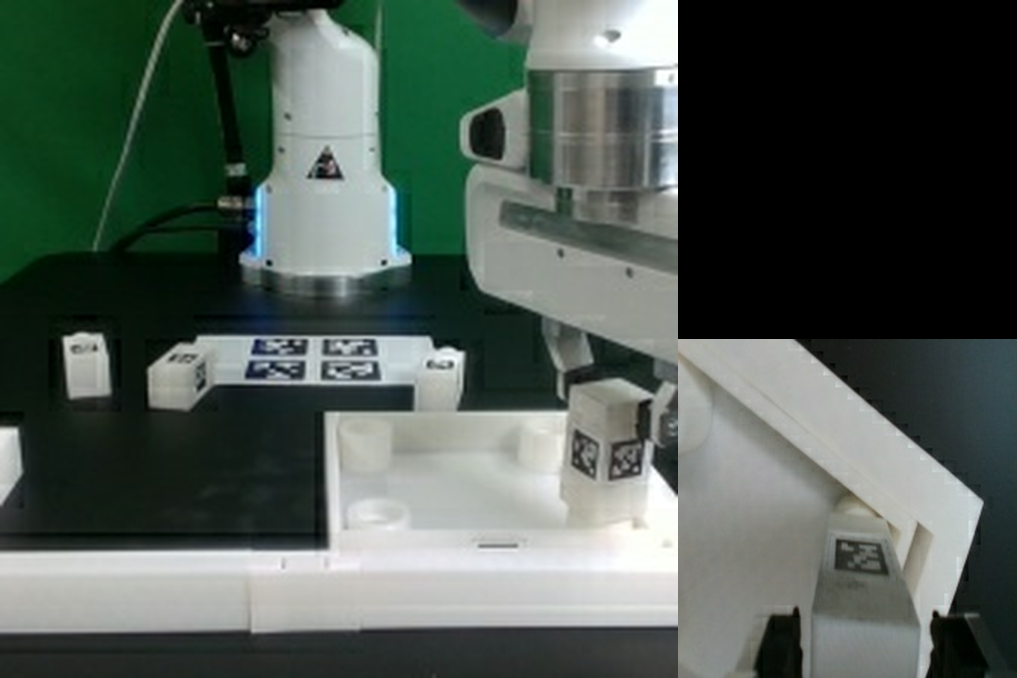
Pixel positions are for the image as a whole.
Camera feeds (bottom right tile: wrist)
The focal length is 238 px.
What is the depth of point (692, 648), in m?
0.170
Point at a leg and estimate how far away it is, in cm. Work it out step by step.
Pixel: (863, 581)
Edge pixels: (816, 594), (908, 594)
Span in the image = 908 - 816 = 92 px
Real span ≈ 2.7 cm
Distance = focal length · real span / span in the image = 238 · 2.7 / 92 = 7.0 cm
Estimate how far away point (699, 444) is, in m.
0.147
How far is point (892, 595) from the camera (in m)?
0.069
